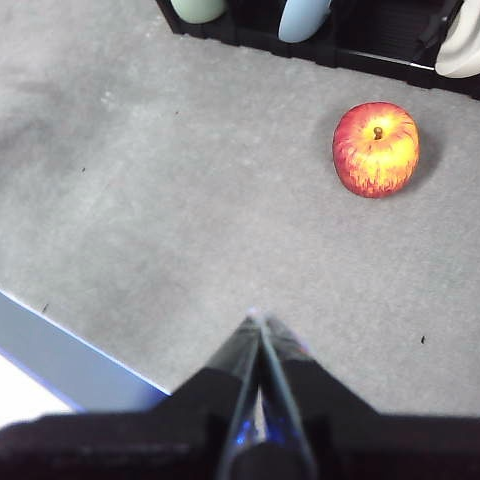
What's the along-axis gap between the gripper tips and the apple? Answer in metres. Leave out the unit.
0.243

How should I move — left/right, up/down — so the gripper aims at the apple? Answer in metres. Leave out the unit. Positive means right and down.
[0.091, -0.016]

